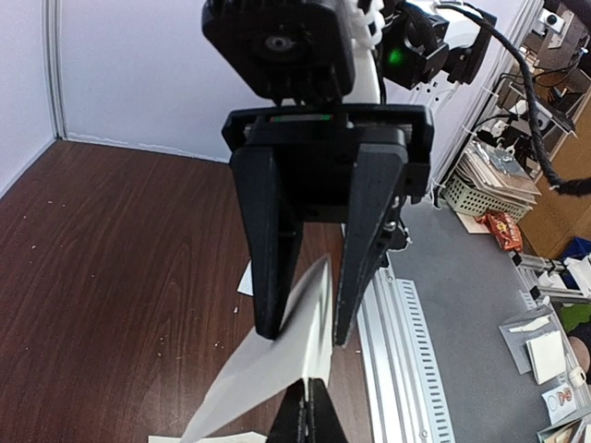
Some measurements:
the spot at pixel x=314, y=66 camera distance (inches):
3.5
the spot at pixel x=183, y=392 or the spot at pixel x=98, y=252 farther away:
spot at pixel x=98, y=252
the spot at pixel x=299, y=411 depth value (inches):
2.8
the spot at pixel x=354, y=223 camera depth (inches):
4.6
